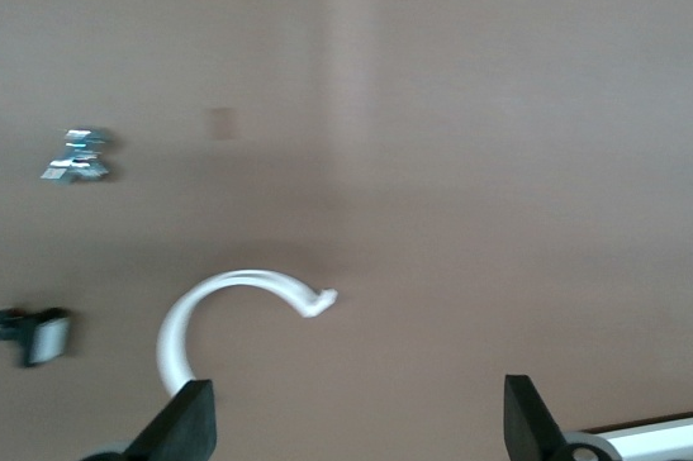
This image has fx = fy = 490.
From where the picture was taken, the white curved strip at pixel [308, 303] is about 47.9 cm away.
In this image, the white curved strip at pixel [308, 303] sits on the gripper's left.
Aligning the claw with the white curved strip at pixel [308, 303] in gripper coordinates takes 7.2 cm to the left and 6.4 cm down.
